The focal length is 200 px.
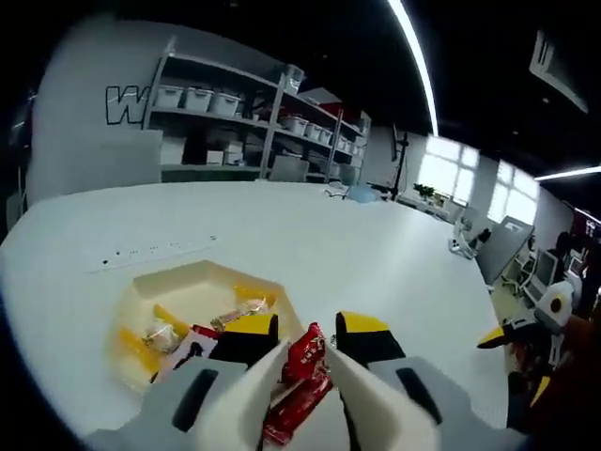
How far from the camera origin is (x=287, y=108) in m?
2.780

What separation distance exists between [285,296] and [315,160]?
3710mm

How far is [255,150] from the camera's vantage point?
273.8 centimetres

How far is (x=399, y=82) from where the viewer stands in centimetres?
255.2

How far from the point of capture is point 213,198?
627 mm

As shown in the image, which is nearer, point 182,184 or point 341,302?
point 341,302

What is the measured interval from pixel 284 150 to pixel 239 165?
1064mm

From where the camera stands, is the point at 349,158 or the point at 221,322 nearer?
the point at 221,322

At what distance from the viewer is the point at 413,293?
1.056ft

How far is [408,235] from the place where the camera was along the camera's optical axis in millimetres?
699

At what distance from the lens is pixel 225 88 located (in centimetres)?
199.3

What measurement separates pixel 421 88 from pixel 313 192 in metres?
3.321

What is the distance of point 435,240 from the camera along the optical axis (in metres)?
0.730

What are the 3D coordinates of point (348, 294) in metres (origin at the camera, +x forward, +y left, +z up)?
(0.295, -0.069, -0.107)

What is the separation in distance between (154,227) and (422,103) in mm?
4621

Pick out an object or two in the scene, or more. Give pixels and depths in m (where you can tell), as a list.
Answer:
- long red bar wrapper (297, 413)
- cream hexagonal container (178, 287): 0.205 m
- round white table (376, 253): 0.471 m
- small red wrapped candy (305, 353): 0.106 m

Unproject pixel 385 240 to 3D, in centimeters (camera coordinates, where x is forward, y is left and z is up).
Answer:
(58.9, -25.3, -4.2)

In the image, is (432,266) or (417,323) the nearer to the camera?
(417,323)
